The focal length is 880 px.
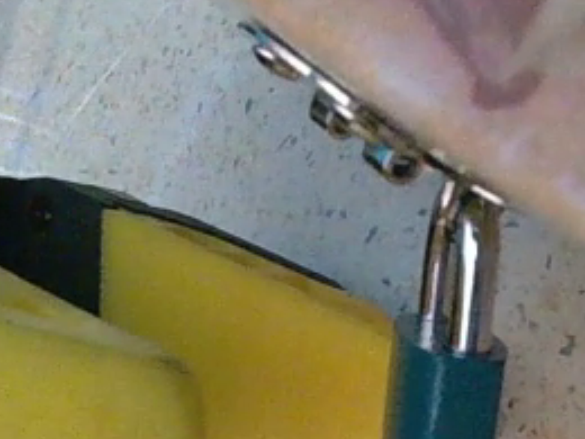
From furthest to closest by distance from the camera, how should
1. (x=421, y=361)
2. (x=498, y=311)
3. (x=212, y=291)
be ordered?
1. (x=498, y=311)
2. (x=212, y=291)
3. (x=421, y=361)

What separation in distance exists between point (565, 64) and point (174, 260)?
7.9cm

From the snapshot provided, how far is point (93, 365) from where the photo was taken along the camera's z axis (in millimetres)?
65

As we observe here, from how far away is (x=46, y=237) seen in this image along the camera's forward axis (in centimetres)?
14.7

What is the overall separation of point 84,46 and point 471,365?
31.5 cm

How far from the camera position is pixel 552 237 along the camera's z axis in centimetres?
14.6

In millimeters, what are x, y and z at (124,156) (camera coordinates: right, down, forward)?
(-54, -20, 307)

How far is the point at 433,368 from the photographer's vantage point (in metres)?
0.085

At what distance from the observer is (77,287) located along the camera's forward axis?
0.461 feet

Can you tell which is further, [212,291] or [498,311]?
[498,311]

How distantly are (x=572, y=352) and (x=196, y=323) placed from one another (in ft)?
0.194

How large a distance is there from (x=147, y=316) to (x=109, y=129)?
0.665ft

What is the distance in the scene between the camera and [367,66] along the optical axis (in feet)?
0.247

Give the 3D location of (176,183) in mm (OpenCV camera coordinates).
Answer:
(-33, -10, 269)

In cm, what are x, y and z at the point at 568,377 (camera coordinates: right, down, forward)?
(4.4, 2.5, 13.5)

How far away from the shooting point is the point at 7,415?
0.207ft

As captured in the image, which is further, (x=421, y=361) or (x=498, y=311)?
(x=498, y=311)

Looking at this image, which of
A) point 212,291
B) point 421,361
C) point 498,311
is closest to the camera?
point 421,361

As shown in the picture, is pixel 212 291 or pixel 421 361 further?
pixel 212 291

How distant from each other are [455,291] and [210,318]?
1.92 inches

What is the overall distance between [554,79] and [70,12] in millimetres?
361

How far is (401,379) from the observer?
3.49 inches

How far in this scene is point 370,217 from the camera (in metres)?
0.189
